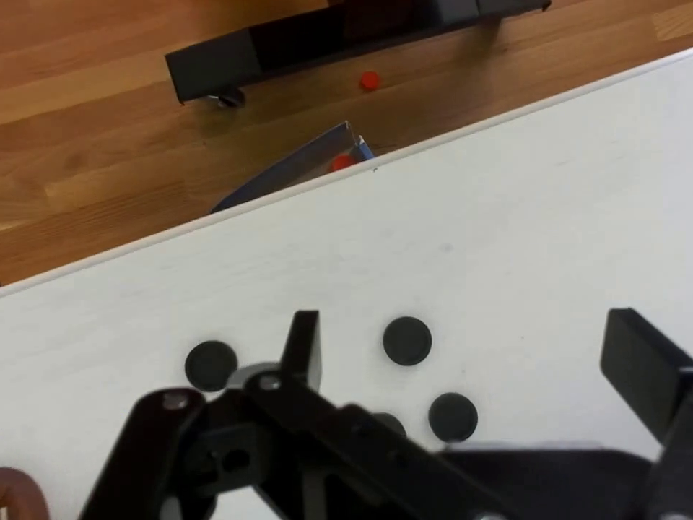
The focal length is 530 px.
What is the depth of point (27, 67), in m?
0.92
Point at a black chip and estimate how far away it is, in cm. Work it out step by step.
Pixel: (453, 412)
Edges: (428, 417), (477, 417)
Apparent span = 477 − 428 = 49 px
Physical span ≈ 3.2 cm
Depth = focal length × physical span / apparent span = 530 × 3.2 / 49 = 34.6 cm
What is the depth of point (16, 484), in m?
0.32
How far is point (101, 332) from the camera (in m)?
0.33
